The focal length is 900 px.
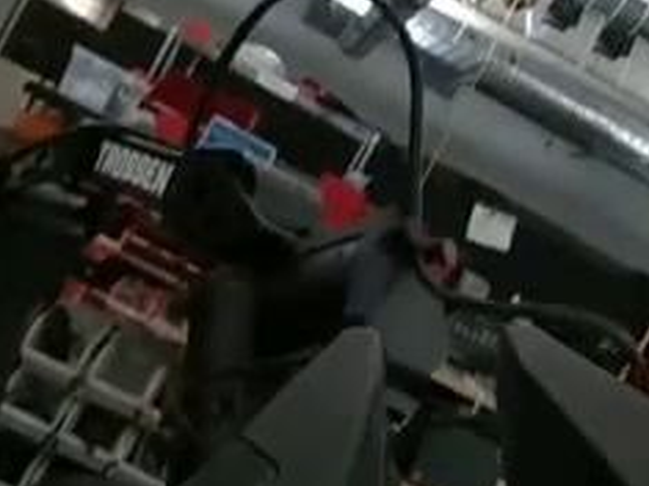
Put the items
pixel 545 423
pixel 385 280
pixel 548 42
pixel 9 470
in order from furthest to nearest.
pixel 548 42 > pixel 9 470 > pixel 385 280 > pixel 545 423

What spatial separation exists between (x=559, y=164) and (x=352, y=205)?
11.067ft

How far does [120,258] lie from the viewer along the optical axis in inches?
94.25

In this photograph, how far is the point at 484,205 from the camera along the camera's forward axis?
5302 mm

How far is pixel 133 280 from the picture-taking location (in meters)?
2.390

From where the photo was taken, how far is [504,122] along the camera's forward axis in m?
5.348

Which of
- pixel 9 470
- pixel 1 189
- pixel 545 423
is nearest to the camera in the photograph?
pixel 545 423

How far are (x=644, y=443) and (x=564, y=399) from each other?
0.010 metres

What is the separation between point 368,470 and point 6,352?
1.998 ft

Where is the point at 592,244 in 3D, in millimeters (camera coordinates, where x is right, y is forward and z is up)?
(1624, 5331, -5)

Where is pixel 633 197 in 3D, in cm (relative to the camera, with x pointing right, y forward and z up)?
(188.9, 535.2, 28.1)

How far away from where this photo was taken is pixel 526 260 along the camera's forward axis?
5292 mm

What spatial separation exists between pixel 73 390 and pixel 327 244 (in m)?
1.982

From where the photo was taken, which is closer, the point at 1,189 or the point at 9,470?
the point at 1,189

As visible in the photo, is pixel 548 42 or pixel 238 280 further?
pixel 548 42

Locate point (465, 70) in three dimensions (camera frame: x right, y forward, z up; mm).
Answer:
(860, 5345, 1053)

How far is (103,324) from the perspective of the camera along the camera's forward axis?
2.360 m

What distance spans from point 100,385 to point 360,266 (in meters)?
1.999

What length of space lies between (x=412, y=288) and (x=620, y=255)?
5.234m

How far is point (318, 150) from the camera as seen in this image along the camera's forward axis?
4.465 metres

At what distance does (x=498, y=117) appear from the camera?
5.347 m

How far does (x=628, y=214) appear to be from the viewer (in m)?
5.350

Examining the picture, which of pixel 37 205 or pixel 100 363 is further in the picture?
pixel 100 363
